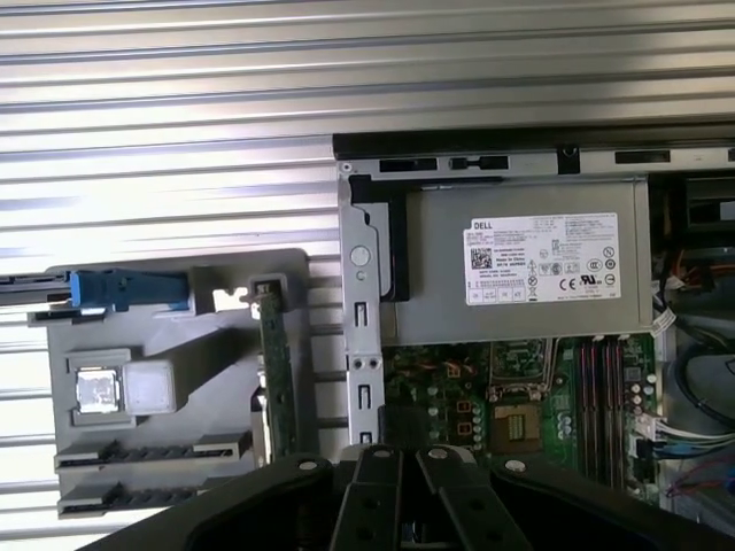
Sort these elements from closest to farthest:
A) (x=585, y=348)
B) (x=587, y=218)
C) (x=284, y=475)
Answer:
(x=284, y=475) < (x=587, y=218) < (x=585, y=348)

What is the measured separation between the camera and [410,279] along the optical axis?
0.729 ft

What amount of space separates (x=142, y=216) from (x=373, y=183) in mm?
254

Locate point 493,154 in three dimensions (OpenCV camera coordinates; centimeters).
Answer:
(5.8, -5.9, 21.2)

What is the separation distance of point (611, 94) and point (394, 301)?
299 millimetres

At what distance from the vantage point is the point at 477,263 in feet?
0.731

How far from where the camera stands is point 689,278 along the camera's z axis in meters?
0.350

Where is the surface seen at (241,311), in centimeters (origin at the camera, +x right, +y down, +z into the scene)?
(-10.4, 2.6, 37.2)

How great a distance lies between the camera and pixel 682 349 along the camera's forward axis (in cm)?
37.7

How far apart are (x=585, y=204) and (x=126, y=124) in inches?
14.08

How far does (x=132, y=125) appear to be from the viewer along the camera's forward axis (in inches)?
14.83

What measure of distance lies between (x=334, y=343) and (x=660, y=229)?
0.270 m

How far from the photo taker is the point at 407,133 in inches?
8.29

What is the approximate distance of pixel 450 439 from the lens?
0.365 m

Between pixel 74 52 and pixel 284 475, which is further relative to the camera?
pixel 74 52

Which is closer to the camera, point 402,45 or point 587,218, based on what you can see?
point 587,218

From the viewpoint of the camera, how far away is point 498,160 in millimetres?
212

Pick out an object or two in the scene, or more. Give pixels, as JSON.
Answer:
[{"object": "grey fixture", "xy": [207, 390]}]
